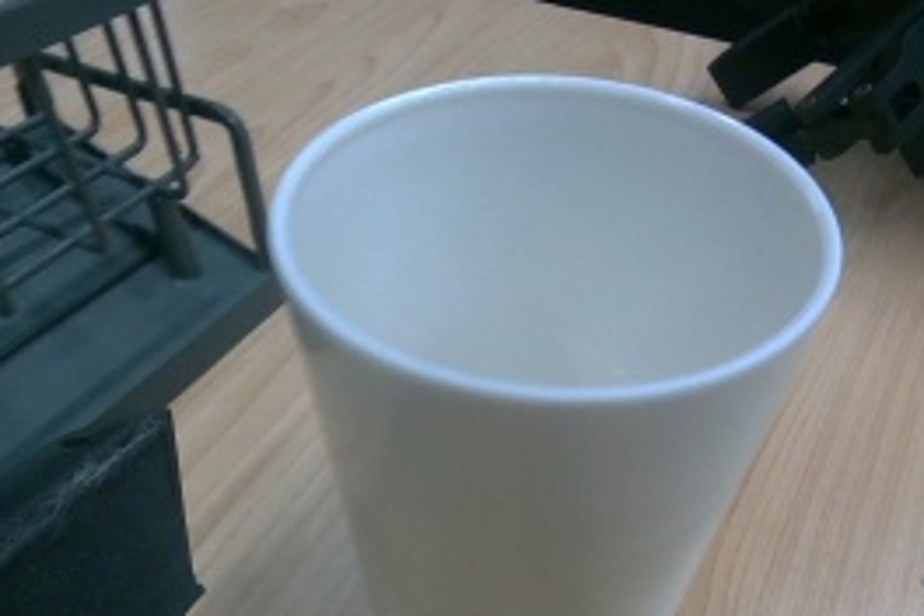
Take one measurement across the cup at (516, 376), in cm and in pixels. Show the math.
Actual size ≈ 6.5 cm
Endpoints: (273, 255), (736, 487)
Size in pixels = √((736 − 273)² + (487 − 255)²) = 518 px
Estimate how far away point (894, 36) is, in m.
0.225
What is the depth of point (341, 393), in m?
0.089
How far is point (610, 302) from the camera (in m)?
0.139
